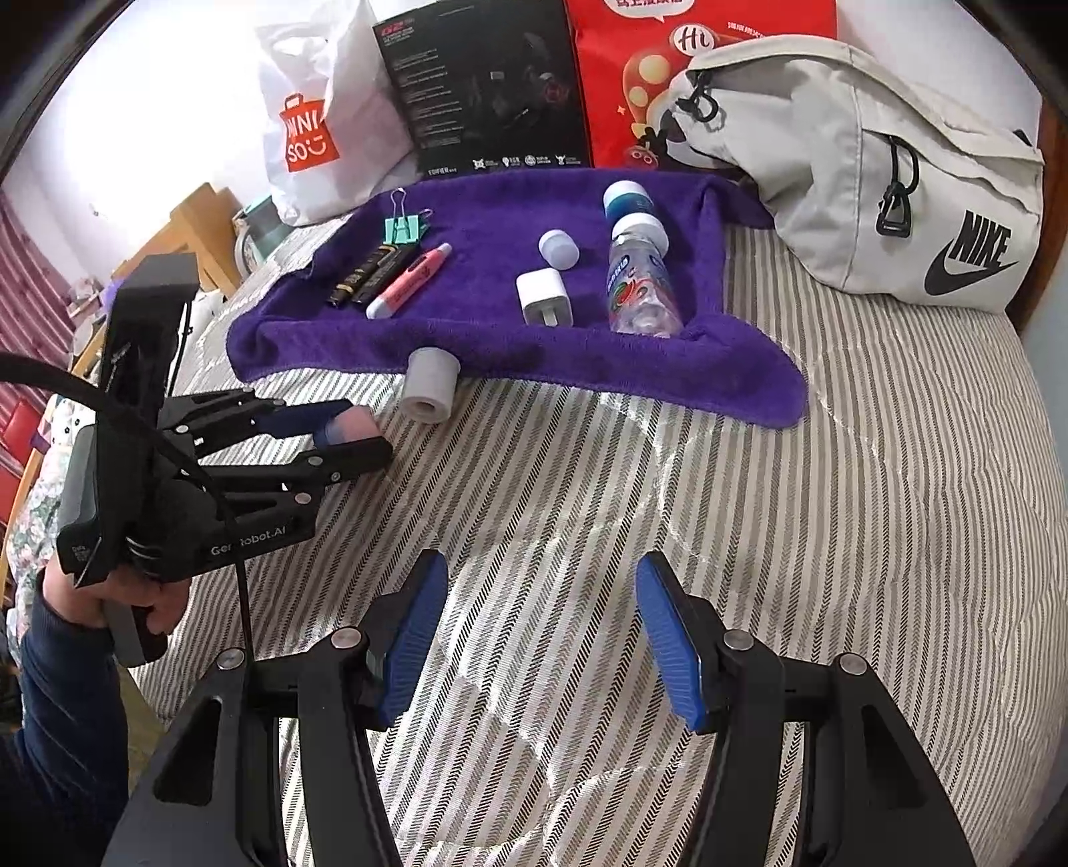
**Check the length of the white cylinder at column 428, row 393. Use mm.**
close to 41 mm

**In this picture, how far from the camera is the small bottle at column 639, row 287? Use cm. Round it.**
I'd say 19 cm.

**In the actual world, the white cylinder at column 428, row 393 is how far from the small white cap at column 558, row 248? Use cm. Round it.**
It comes to 13 cm.

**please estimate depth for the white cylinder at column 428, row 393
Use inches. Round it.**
About 8 in.

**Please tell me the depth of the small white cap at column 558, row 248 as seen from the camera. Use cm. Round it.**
It's 24 cm away.

